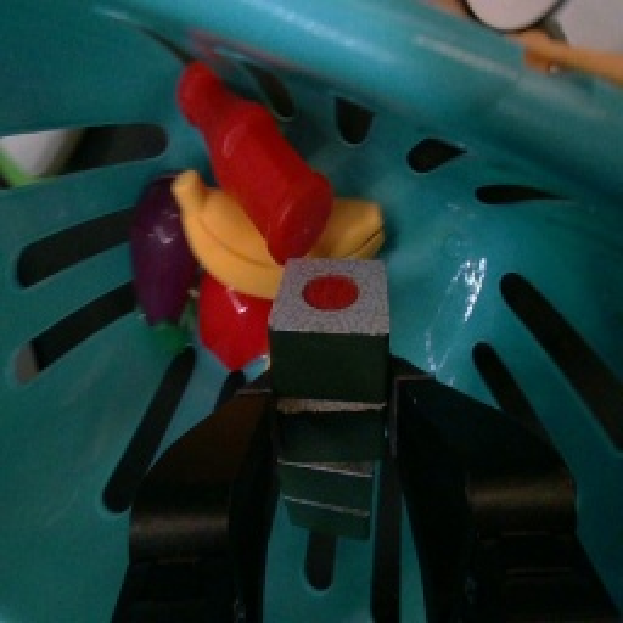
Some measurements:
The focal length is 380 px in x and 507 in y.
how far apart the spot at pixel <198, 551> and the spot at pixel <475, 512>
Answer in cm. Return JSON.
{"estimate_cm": 5.2}

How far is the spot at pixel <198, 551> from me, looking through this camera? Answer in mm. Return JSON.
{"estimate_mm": 69}

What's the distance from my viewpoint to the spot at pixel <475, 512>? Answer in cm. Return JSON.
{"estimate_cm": 7.1}

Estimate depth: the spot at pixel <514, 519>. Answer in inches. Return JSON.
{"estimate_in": 2.8}

